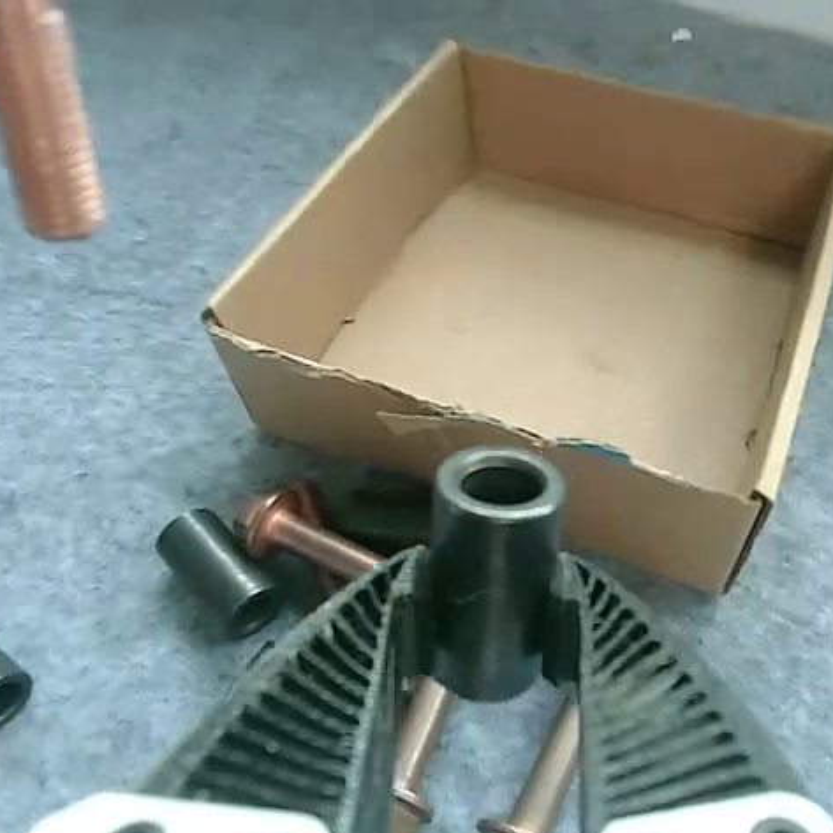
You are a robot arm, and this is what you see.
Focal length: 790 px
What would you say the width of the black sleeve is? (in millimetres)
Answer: About 19 millimetres.
